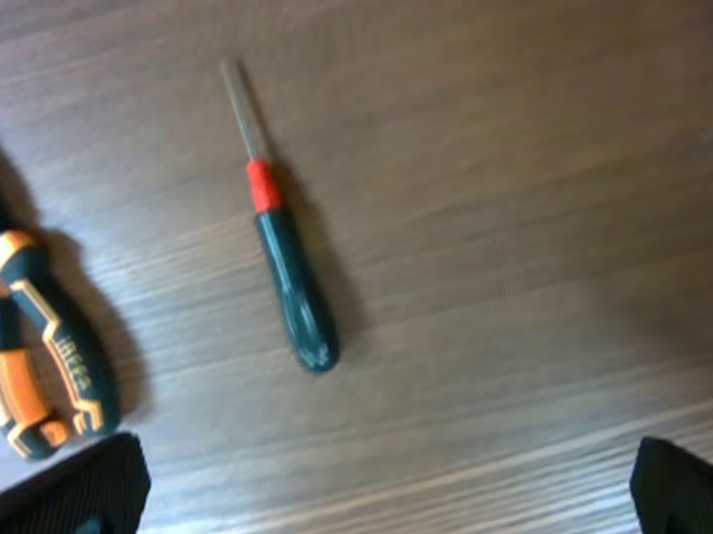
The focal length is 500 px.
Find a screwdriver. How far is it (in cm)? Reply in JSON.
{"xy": [307, 318], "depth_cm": 21.9}
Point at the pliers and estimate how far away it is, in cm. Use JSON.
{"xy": [8, 285], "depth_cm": 22.6}
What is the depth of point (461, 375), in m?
0.236
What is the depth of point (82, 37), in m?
0.234
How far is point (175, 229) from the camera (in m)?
0.239
